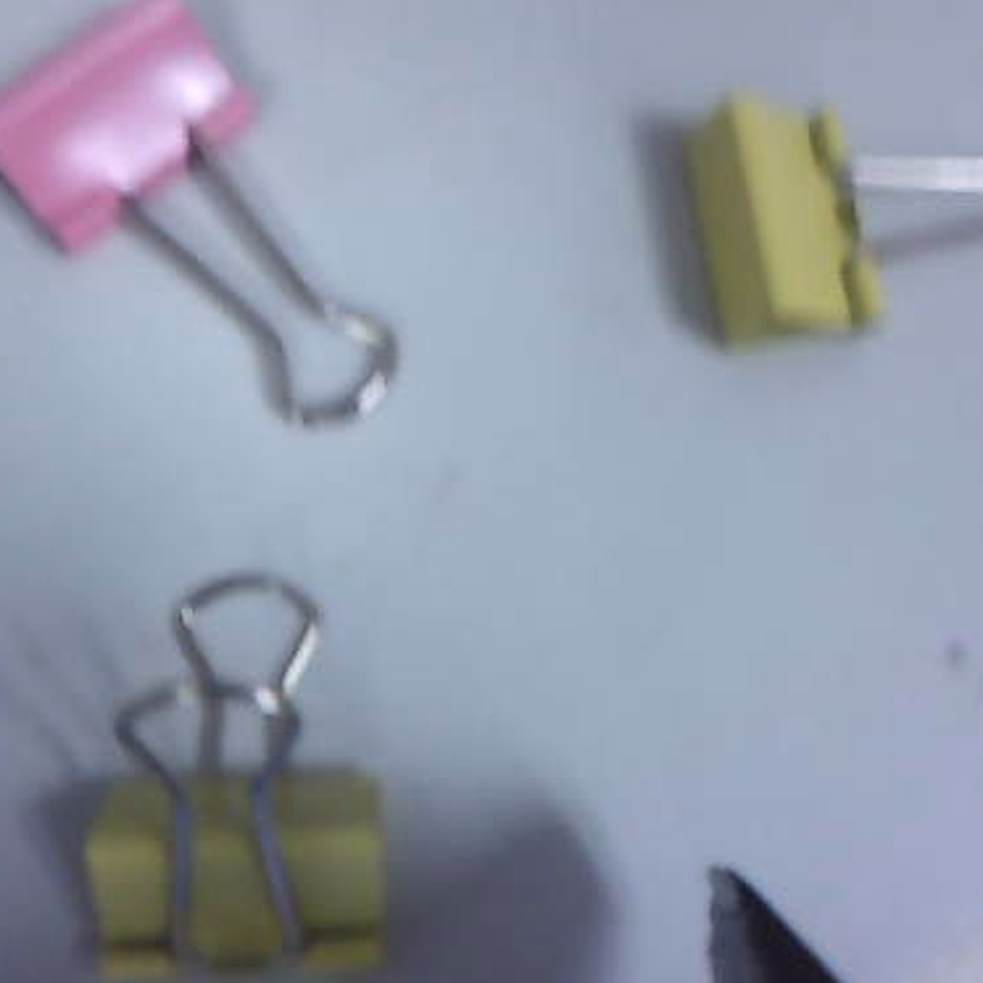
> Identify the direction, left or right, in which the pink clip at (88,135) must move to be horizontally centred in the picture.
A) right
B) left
A
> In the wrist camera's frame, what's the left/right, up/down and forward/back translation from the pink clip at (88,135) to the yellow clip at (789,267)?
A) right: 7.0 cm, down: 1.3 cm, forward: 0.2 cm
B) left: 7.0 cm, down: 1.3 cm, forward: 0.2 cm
A
